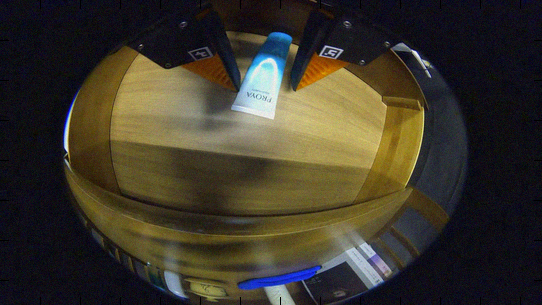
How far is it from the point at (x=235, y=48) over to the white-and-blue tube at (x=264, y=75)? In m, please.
0.064m

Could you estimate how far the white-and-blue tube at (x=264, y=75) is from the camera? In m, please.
0.137m

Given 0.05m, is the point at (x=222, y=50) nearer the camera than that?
No

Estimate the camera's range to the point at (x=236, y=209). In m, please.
0.196m

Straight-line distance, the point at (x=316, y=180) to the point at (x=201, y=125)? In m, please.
0.193m

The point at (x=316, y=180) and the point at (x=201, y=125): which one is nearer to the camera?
The point at (x=201, y=125)

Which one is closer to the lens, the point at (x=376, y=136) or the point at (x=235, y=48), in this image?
The point at (x=235, y=48)

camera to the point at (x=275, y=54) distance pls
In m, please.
0.129m

